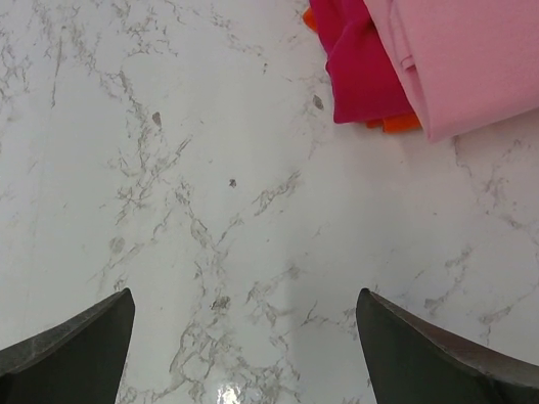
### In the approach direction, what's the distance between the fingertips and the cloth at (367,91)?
11.8 cm from the fingertips.

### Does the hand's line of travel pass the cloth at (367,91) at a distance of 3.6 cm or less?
nope

